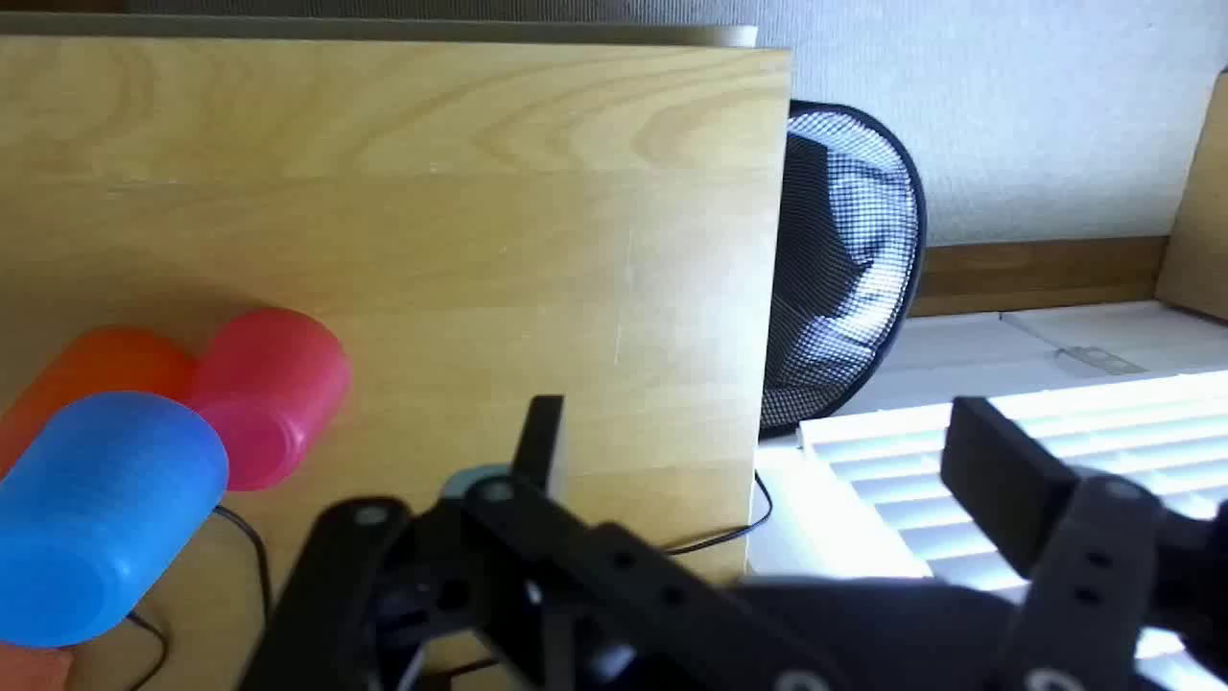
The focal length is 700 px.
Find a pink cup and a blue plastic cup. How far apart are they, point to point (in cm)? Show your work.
Pink cup: at (271, 382), depth ≈ 33.7 cm
Blue plastic cup: at (112, 488), depth ≈ 26.1 cm
Offset in the image plane ≈ 4.1 cm
Depth offset = 33.7 - 26.1 = 7.6 cm
Total distance = √(offset in the image plane² + depth offset²) = √(4.1² + 7.6²) = 8.6 cm
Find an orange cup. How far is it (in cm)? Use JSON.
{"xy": [117, 358], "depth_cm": 35.5}
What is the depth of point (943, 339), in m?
1.268
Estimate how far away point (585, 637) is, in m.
0.100
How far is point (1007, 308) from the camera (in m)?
1.489
